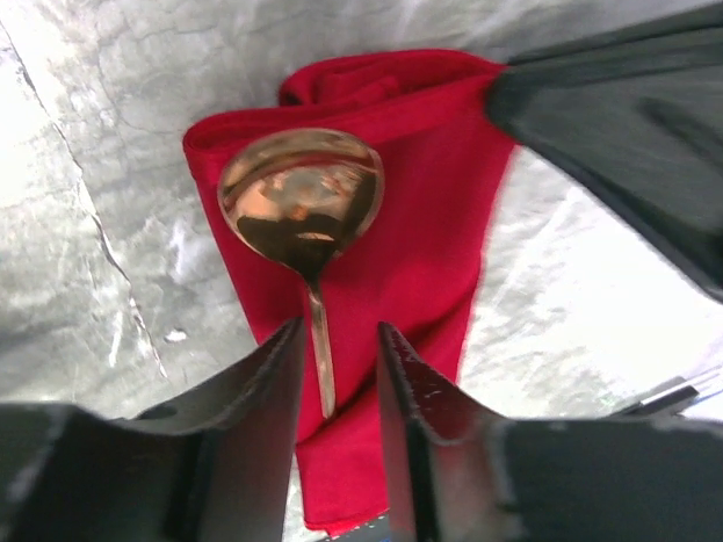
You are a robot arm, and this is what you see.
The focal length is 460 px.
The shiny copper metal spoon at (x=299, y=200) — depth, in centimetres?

Around 10.5 centimetres.

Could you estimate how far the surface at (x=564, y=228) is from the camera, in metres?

It's 0.199 metres away.

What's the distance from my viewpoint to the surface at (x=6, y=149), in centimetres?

It's roughly 9.8 centimetres from the lens.

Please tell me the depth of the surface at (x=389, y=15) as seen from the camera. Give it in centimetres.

That's 11.1 centimetres.

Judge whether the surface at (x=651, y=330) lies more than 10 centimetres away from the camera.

yes

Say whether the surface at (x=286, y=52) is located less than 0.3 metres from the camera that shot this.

yes

